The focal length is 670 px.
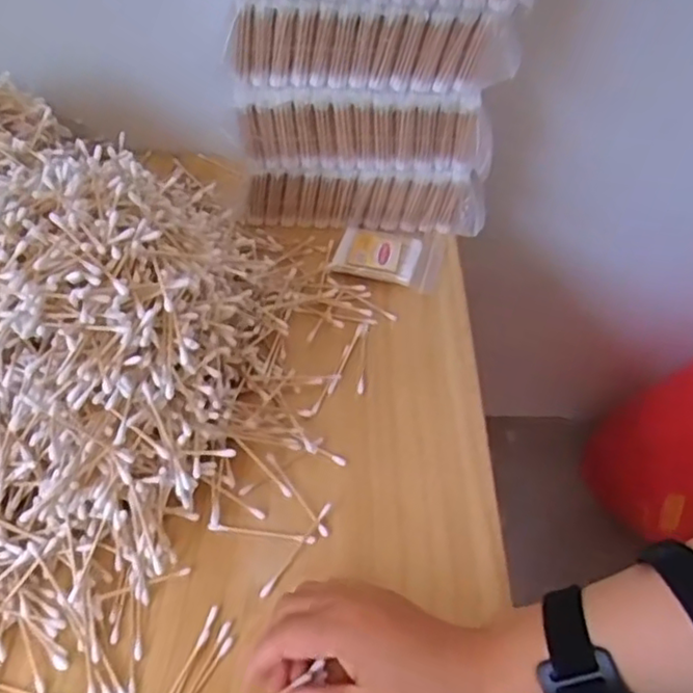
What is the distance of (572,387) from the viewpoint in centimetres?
105.7

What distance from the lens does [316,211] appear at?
637 mm

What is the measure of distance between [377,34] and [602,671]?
43.4 cm

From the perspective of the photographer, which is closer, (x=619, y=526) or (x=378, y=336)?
(x=378, y=336)

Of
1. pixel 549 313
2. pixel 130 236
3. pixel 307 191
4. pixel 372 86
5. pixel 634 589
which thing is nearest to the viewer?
pixel 634 589

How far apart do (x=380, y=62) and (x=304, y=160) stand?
0.359ft

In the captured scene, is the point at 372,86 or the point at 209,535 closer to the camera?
the point at 209,535

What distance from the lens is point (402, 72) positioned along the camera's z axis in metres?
0.527

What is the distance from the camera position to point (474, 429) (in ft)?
1.755

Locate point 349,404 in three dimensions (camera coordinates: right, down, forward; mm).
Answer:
(2, 44, 527)

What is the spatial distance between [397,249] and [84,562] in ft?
1.193

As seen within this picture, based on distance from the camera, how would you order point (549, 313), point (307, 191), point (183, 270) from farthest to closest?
1. point (549, 313)
2. point (307, 191)
3. point (183, 270)

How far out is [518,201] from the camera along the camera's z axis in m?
0.783

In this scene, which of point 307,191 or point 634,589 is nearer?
point 634,589

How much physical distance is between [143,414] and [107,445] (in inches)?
1.07

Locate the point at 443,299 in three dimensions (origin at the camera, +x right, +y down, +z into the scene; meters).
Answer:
(0.086, -0.044, 0.607)

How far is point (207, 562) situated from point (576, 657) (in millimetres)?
226

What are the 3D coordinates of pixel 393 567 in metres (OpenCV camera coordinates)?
(0.029, 0.142, 0.449)

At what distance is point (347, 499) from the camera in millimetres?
477

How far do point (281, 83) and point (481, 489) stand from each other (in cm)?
35.7

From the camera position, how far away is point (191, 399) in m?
0.427

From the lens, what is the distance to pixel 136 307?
394 millimetres

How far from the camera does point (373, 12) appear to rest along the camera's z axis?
0.478 m
